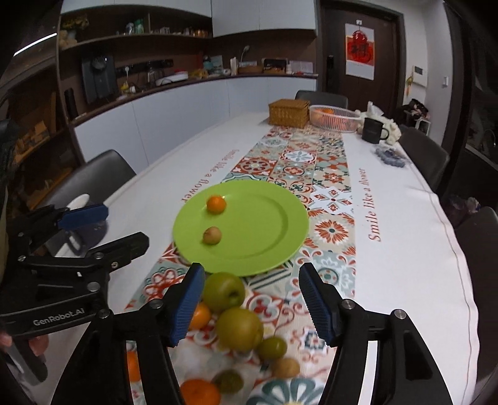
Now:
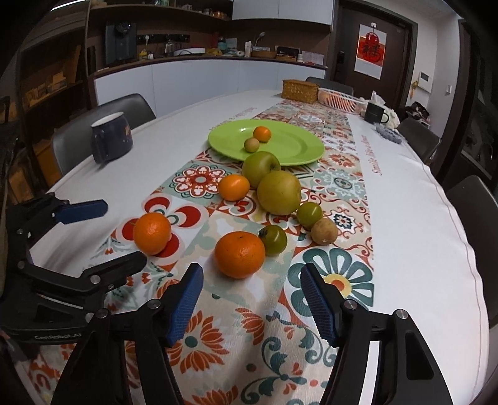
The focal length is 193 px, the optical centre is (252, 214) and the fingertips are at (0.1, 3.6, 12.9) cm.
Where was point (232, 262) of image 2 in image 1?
out of view
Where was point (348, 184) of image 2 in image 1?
[334, 276]
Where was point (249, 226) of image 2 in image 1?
[213, 358]
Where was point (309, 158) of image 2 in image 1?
[287, 252]
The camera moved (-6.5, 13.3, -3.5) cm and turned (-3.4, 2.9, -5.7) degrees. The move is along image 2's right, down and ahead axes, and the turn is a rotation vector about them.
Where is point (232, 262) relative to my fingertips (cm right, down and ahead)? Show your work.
Same point in image 1: out of view, so can't triangulate
Depth: about 14.4 cm
Right of the camera = (x - centre x) * depth / focal length = (232 - 252) * 14.4 / 193 = -1.5 cm
Down from the camera = (y - centre y) * depth / focal length = (262 - 214) * 14.4 / 193 = 3.6 cm
Offset = (right, down, depth) - fingertips = (-1.5, 3.6, 14.4) - (0.1, 3.6, 12.9) = (-1.6, 0.0, 1.5) cm
Would the fingertips close on that exact spot? maybe
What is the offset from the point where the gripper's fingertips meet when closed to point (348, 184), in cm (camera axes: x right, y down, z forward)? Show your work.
Same point in image 1: (334, 276)
Lens distortion: too large to triangulate
Depth: about 28.7 cm
Right of the camera: about 16.0 cm
Down from the camera: about -5.0 cm
Offset = (right, down, depth) - fingertips = (16.0, -5.0, 28.7) - (0.1, 3.6, 12.9) = (15.9, -8.6, 15.8) cm
Would the fingertips close on that exact spot? no
